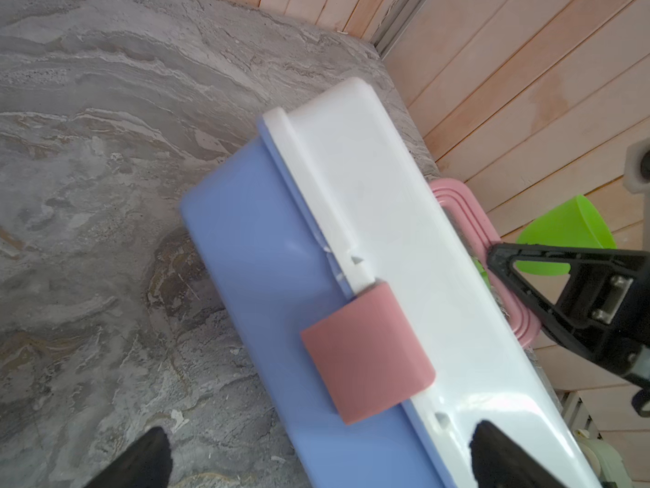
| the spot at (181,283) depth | 252 millimeters. |
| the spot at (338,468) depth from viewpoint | 142 millimeters. |
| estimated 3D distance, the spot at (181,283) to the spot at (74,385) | 92 millimeters. |
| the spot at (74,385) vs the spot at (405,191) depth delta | 40 millimeters. |
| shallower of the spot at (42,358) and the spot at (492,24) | The spot at (42,358). |
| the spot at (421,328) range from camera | 143 millimeters. |
